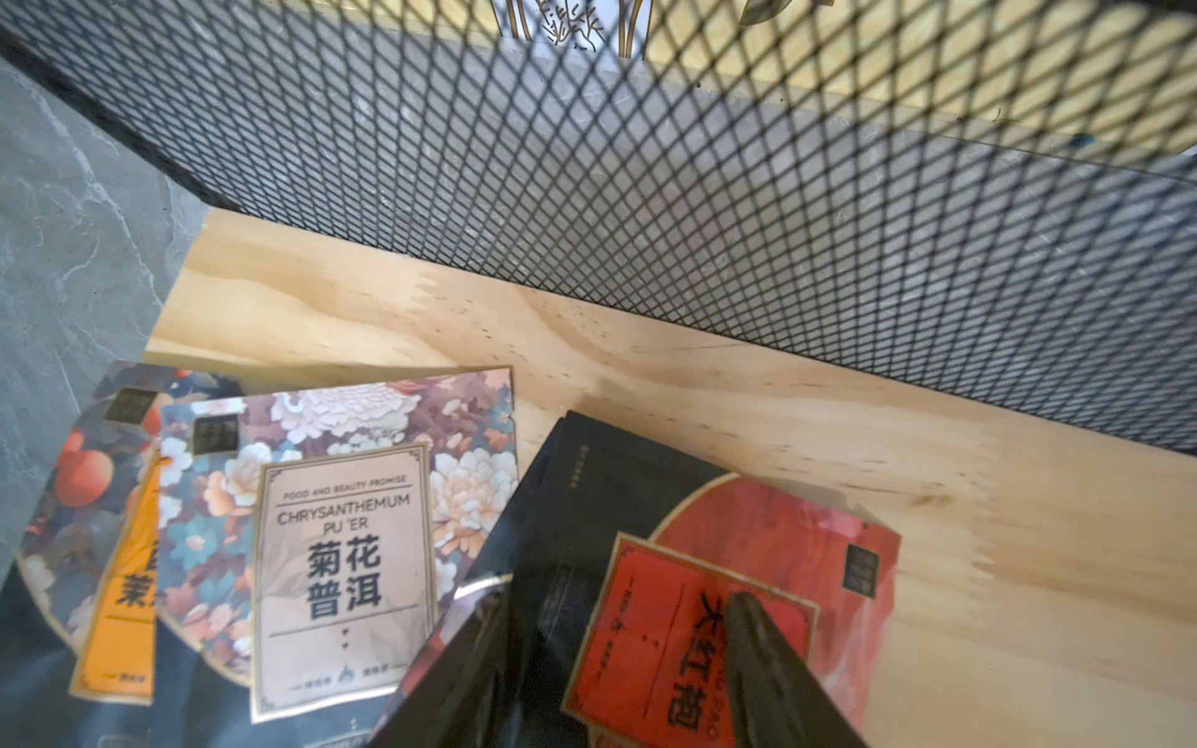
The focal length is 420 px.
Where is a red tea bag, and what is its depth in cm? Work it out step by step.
Position in the image: (764, 538)
Edges: (479, 555), (867, 693)
Apparent size = sqrt((867 - 479)^2 + (693 - 555)^2) = 412 px
Actual size ≈ 9.2 cm
Distance from the camera = focal length * actual size / apparent size = 420 * 9.2 / 412 = 9.4 cm
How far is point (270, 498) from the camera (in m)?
0.095
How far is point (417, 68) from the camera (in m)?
0.065
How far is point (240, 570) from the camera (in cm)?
9.2
